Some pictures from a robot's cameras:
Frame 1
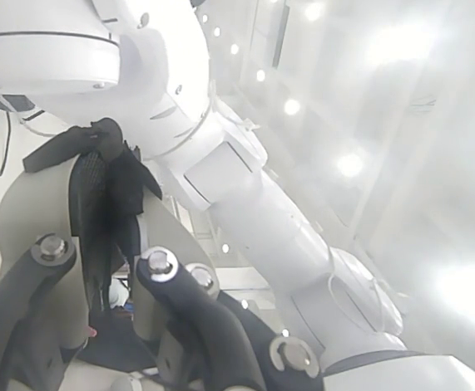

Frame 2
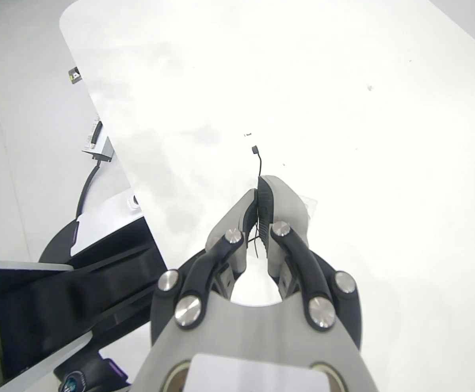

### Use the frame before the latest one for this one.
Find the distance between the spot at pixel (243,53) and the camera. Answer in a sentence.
In camera coordinates, the spot at pixel (243,53) has a depth of 6.45m.

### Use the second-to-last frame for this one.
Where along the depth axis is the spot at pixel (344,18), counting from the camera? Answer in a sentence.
Seen from the camera, the spot at pixel (344,18) lies at a depth of 4.70m.

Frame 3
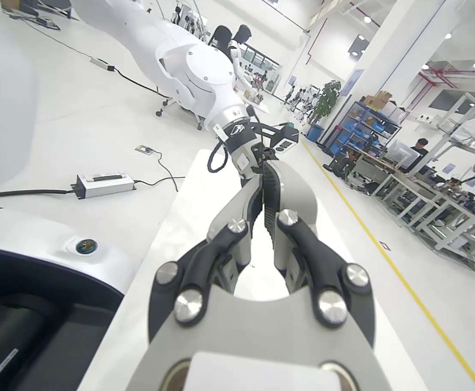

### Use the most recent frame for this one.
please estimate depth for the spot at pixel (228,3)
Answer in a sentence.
Along the camera's viewing axis, the spot at pixel (228,3) is 5.23m out.

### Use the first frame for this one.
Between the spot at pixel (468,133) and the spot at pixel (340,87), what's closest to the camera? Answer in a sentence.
Of the two, the spot at pixel (468,133) and the spot at pixel (340,87), the one nearest the camera is the spot at pixel (468,133).

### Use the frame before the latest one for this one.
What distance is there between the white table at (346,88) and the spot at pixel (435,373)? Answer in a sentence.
The distance of the white table at (346,88) from the spot at pixel (435,373) is about 0.39m.

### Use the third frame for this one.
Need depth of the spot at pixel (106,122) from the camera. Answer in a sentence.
The estimated depth of the spot at pixel (106,122) from the camera is 1.86m.

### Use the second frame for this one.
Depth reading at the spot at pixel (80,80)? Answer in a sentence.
From where the picture was taken, the spot at pixel (80,80) is about 1.30m away.

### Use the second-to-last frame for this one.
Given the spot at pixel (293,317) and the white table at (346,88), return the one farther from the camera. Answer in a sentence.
Of the spot at pixel (293,317) and the white table at (346,88), the more distant from the viewpoint is the white table at (346,88).

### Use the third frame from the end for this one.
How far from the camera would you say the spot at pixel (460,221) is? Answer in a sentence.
The spot at pixel (460,221) appears at a camera distance of 3.88m.

